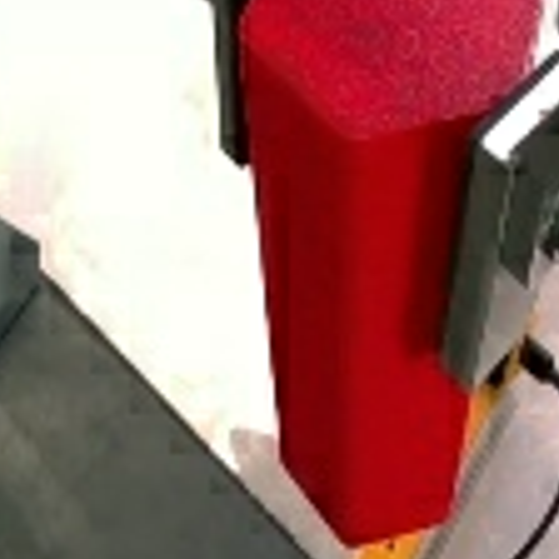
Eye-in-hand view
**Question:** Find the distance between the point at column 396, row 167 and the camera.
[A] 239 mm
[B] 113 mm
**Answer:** B

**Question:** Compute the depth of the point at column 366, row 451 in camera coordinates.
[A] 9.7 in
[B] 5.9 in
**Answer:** B

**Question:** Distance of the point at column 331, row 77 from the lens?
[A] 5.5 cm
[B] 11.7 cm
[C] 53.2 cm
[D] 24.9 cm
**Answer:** B

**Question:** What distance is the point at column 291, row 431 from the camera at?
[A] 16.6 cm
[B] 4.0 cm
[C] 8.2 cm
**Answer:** A

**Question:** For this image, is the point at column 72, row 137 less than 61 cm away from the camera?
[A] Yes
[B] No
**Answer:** B

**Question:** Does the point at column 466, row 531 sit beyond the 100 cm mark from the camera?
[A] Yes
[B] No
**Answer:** B

